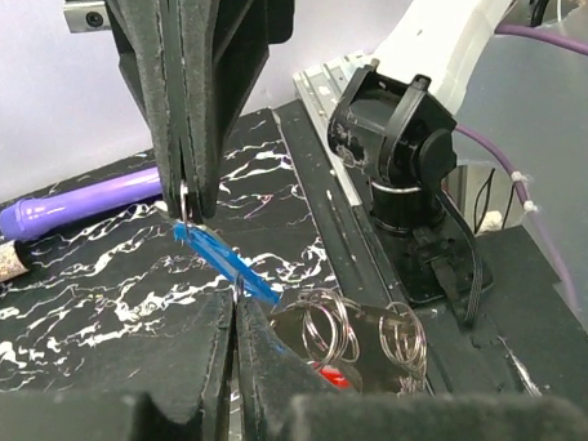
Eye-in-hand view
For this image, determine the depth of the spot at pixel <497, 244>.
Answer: 45.1 cm.
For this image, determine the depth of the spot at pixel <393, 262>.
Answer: 45.6 cm.
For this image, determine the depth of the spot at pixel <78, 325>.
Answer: 48.5 cm.
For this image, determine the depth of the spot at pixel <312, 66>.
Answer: 68.8 cm.
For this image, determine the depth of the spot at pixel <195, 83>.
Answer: 12.1 cm.
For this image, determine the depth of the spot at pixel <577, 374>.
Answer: 36.5 cm.
